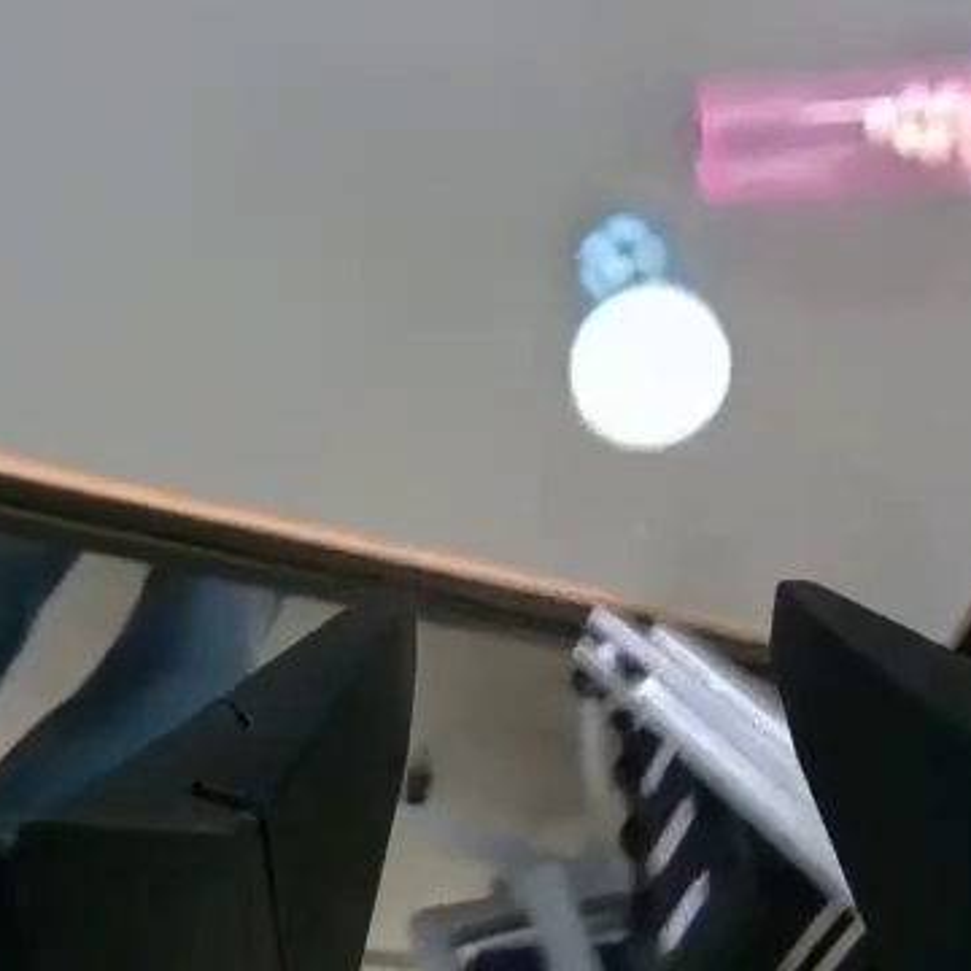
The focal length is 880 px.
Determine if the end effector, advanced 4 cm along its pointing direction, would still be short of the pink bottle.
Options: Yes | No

Yes

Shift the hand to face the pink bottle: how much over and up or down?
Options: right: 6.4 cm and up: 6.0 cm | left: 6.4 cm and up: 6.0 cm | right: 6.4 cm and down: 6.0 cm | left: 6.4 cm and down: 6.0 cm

right: 6.4 cm and up: 6.0 cm

